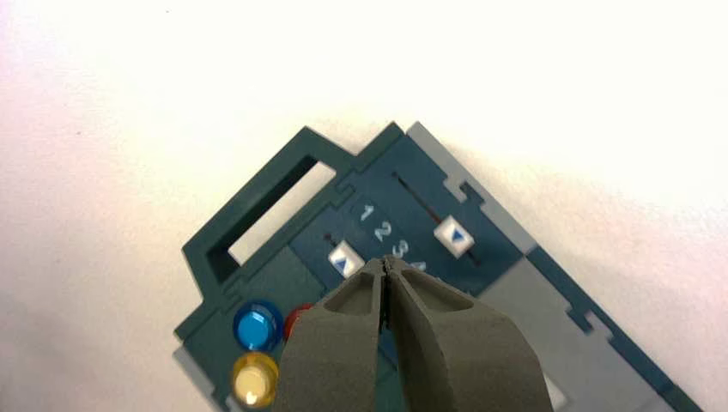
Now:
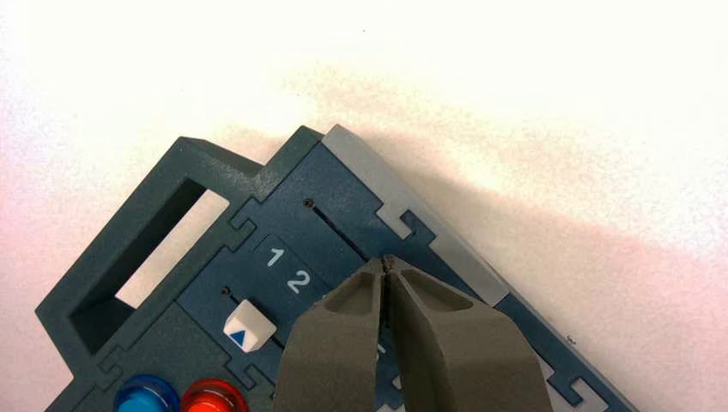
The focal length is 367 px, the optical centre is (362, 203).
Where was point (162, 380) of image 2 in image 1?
[272, 305]
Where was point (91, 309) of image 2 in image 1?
[217, 253]
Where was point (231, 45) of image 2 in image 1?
[321, 74]
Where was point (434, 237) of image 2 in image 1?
[483, 201]
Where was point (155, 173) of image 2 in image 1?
[283, 151]
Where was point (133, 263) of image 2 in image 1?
[251, 221]
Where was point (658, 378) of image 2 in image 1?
[661, 353]
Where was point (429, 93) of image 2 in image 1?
[471, 115]
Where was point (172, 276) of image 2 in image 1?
[288, 225]
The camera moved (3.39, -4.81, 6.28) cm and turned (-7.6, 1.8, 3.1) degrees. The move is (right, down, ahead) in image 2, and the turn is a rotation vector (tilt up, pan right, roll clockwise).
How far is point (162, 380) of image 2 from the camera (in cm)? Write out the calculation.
Match in image 1: (272, 305)
Lens distortion: small
With the camera's turn undone = (272, 305) rotated by (7.6, -1.8, -3.1) degrees = (267, 260)
Shift in y = 260 - 380 = -120 px
Pixels from centre = 260 - 203 = 57 px
Depth = (focal length * move down - pixels from centre * move ahead) / shift = (367 * (-4.81) - 57 * 6.28) / (-120) = (-1765.27 - 357.96) / (-120) = -2123.23 / (-120) = 17.7 cm
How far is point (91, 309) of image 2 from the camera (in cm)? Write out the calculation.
Match in image 1: (217, 253)
Lens distortion: small
With the camera's turn undone = (217, 253) rotated by (7.6, -1.8, -3.1) degrees = (207, 212)
Shift in x = 207 - 91 = 116 px
Pixels from centre = 207 - 362 = -155 px
Depth = (focal length * move right - pixels from centre * move ahead) / shift = (367 * 3.39 - (-155) * 6.28) / 116 = (1244.13 - (-973.4)) / 116 = 2217.53 / 116 = 19.1 cm
